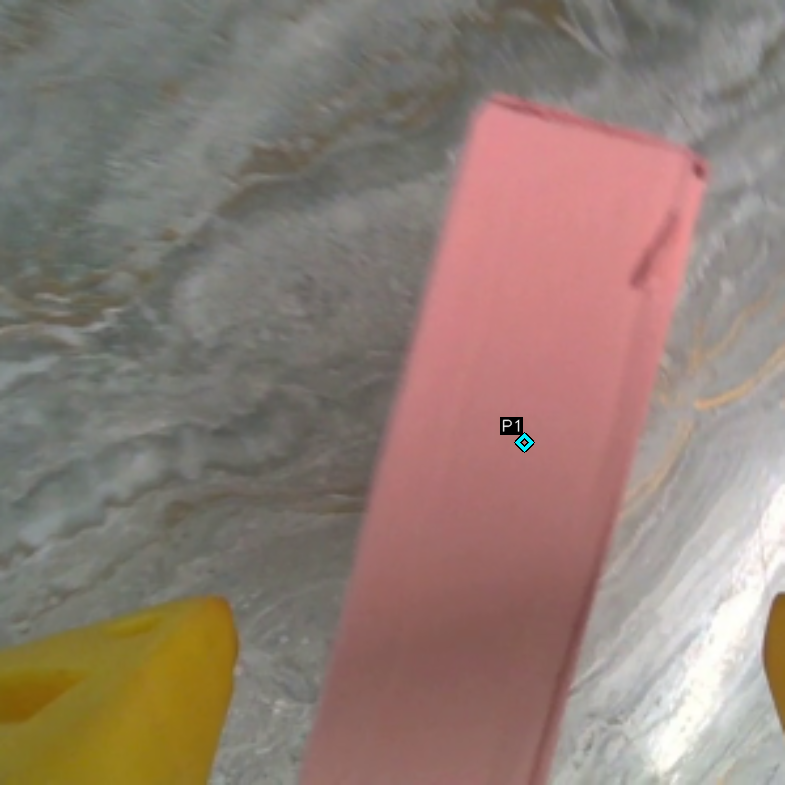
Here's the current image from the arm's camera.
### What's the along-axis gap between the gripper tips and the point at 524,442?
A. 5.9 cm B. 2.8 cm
B

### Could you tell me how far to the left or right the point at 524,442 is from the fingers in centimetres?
Right: 0.4 cm.

